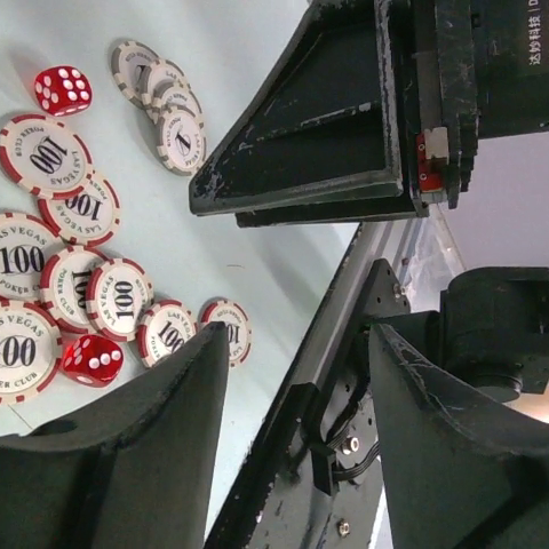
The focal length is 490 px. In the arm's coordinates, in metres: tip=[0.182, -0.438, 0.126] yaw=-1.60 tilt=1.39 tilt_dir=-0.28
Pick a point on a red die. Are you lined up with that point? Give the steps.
Red die: pixel (63, 88)
Spot straight below the gripper: (100, 371)
Gap right in the picture ≈ -0.040 m
Gap up in the picture ≈ 0.119 m
Picture right, in the arm's axes = (cos(yaw), sin(yaw)) = (cos(-1.60), sin(-1.60)) = (-0.029, -1.000)
Picture up, in the arm's axes = (-sin(yaw), cos(yaw)) = (1.000, -0.029)
Move = gap right * picture right + gap up * picture up = -0.040 * (-0.029, -1.000) + 0.119 * (1.000, -0.029) = (0.120, 0.037) m
Target = tip + move = (0.182, -0.438) + (0.120, 0.037) = (0.302, -0.401) m
Length of the move = sqrt(0.120^2 + 0.037^2) = 0.126 m
Lined up (within 0.02 m)? 0.126 >= 0.02, so no
